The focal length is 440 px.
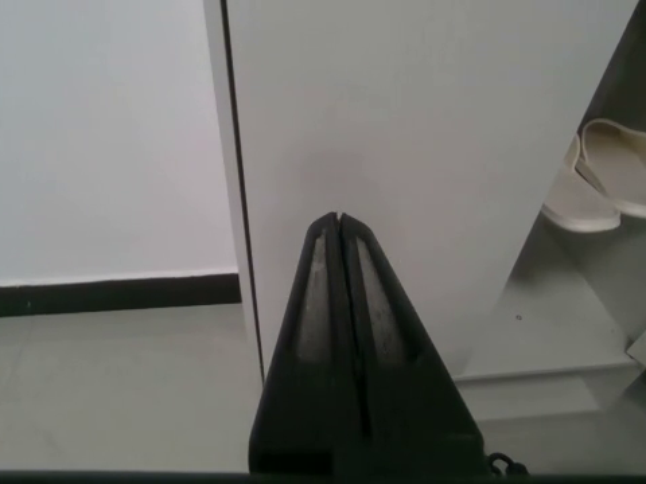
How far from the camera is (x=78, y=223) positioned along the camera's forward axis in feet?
2.113

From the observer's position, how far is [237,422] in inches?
24.95

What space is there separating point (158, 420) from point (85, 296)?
25.3cm

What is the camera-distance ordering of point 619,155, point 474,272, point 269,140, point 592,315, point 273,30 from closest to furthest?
1. point 273,30
2. point 269,140
3. point 474,272
4. point 619,155
5. point 592,315

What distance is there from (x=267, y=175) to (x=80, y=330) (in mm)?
596

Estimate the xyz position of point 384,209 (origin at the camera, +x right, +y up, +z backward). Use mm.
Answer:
(46, 25, -342)

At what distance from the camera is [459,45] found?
26.6cm

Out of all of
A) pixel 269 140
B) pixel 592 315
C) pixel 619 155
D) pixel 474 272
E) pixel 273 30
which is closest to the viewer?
pixel 273 30

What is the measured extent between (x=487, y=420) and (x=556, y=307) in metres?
0.191

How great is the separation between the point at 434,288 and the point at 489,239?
67 millimetres

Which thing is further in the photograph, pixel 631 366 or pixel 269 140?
pixel 631 366

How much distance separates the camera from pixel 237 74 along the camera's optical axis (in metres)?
0.252

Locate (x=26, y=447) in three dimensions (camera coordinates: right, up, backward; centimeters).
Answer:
(-41.4, -28.6, -59.3)

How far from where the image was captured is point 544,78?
0.289 m

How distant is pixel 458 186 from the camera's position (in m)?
0.338

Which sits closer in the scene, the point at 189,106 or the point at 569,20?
the point at 569,20

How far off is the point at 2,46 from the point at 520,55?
527mm

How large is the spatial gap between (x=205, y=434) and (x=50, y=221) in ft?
1.263

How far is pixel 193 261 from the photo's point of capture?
719 millimetres

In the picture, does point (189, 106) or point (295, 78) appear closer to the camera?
point (295, 78)

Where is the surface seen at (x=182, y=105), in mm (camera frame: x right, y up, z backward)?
(-175, 170, -547)

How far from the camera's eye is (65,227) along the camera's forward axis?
647 millimetres

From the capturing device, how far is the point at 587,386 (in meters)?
0.676
